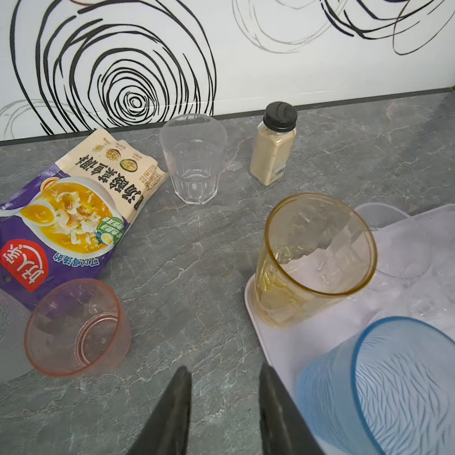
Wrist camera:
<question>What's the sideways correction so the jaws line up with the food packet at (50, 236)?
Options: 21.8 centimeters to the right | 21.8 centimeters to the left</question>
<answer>21.8 centimeters to the left</answer>
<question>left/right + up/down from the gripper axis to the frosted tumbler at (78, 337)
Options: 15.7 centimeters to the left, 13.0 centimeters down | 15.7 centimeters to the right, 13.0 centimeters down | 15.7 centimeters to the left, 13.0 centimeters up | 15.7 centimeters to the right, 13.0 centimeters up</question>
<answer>15.7 centimeters to the left, 13.0 centimeters down</answer>
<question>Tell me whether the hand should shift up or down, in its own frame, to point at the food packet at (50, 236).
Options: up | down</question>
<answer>down</answer>
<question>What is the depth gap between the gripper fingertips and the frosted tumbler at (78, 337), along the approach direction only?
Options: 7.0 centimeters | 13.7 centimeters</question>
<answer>13.7 centimeters</answer>
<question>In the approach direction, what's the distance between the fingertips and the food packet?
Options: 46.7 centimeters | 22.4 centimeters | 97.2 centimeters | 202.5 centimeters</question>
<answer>22.4 centimeters</answer>
